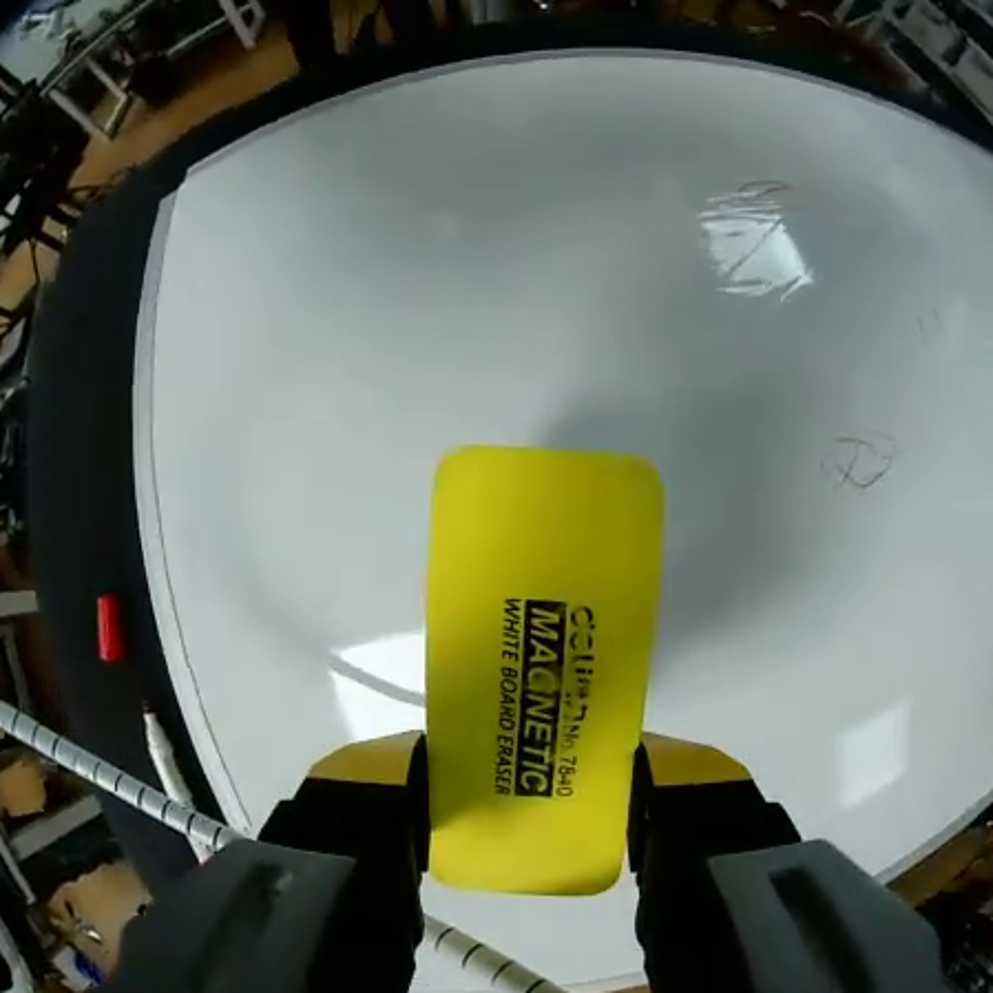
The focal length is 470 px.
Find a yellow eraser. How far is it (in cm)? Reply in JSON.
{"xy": [545, 536], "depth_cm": 8.9}
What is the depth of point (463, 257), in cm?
18.1
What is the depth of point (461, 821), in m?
0.084
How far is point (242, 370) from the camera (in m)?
0.182
